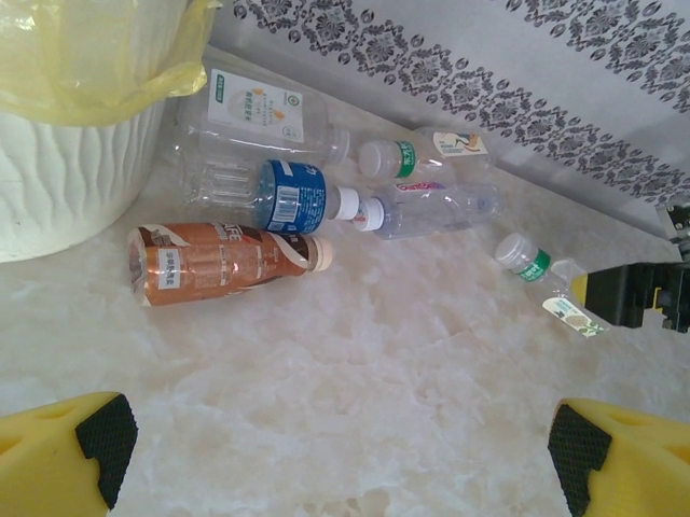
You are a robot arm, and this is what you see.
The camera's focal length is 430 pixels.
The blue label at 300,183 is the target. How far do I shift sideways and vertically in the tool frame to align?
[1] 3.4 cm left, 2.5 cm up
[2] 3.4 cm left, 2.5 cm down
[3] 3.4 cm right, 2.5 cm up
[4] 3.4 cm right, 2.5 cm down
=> 2
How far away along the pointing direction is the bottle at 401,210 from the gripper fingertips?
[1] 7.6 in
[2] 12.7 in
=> 2
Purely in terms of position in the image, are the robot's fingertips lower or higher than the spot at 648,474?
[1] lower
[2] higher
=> 2
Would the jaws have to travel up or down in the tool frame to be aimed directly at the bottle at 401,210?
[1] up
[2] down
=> 2
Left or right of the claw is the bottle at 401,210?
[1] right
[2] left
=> 1
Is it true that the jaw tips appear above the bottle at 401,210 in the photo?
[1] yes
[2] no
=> 2
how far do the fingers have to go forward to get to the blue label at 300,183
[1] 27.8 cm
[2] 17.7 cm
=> 1
